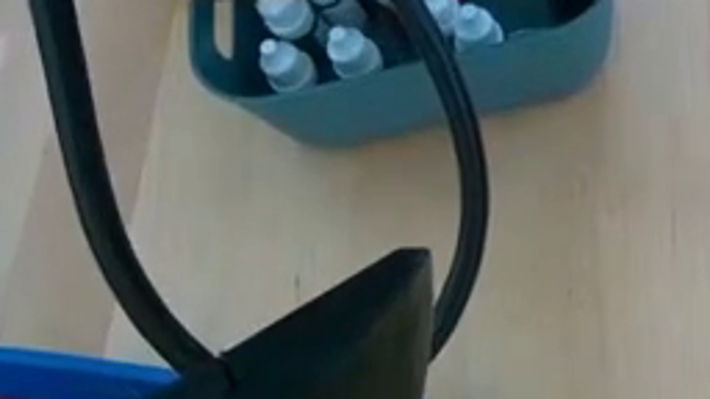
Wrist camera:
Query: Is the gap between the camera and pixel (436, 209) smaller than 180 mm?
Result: No
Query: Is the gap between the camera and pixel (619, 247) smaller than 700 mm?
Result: Yes
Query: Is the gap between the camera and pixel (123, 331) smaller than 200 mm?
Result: No
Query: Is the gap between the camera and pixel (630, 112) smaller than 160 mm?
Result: No
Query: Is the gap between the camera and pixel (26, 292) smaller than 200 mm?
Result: No
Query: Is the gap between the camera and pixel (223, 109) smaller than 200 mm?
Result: No
